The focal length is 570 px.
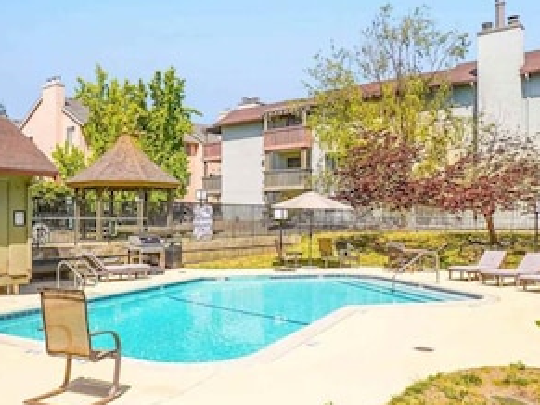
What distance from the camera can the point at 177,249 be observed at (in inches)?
771

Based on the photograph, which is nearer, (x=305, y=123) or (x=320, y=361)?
(x=320, y=361)

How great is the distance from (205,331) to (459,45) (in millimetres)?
24773

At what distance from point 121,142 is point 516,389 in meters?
17.1

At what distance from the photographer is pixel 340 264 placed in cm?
2197

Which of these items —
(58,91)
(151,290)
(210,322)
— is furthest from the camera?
(58,91)

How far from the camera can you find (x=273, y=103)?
45.0 metres

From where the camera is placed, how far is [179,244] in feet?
65.0

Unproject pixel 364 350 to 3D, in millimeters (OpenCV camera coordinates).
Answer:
(1373, 2218, 8727)

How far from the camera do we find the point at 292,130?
38727 millimetres

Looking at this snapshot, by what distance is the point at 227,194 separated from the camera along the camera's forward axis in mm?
44495

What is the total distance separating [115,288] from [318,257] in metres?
10.7

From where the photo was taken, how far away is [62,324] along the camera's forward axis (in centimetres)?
586

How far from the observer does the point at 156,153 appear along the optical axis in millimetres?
32670

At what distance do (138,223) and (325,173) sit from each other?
1436 centimetres

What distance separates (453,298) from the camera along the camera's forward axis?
1529 cm

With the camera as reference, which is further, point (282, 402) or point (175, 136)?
point (175, 136)

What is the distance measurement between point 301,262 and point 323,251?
1.48m

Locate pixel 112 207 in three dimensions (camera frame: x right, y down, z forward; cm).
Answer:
(-705, 21, 2446)

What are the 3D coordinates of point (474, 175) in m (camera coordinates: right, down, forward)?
(7.69, -1.02, 23.00)

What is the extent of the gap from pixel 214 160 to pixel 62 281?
122 ft

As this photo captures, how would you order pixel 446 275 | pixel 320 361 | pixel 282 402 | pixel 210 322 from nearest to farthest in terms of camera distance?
pixel 282 402
pixel 320 361
pixel 210 322
pixel 446 275

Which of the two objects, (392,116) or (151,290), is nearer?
(151,290)
